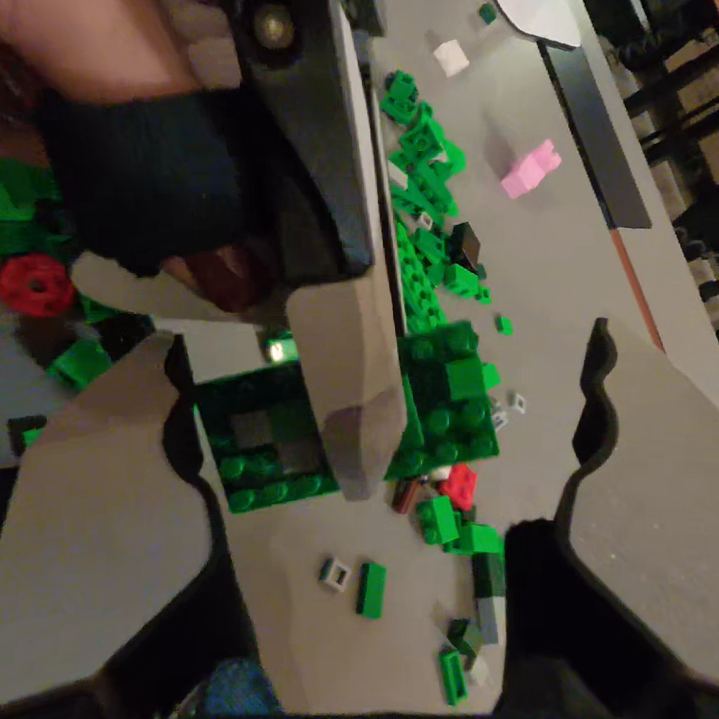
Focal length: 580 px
Question: Please compute the straight-line distance between the surface at (x=638, y=247) and the surface at (x=326, y=34). Answer in a sentence.
Answer: Between the surface at (x=638, y=247) and the surface at (x=326, y=34), the distance is 47.4 centimetres.

Question: Is the surface at (x=214, y=230) located more distant from the camera compared to the surface at (x=401, y=691)? Return a boolean.
Answer: False

Question: Check which of the surface at (x=326, y=34) and the surface at (x=638, y=247) is farther from the camera. Answer in a sentence.
Answer: Between the surface at (x=326, y=34) and the surface at (x=638, y=247), the object deeper in the scene is the surface at (x=638, y=247).

Question: How far is the surface at (x=646, y=207) from me, looking through this camera? Answer in a sentence.
Answer: From the lens, the surface at (x=646, y=207) is about 52.6 centimetres away.

Question: What depth does the camera see the surface at (x=146, y=567) at? Answer in a sentence.
Answer: The surface at (x=146, y=567) sits 7.3 centimetres from the camera.

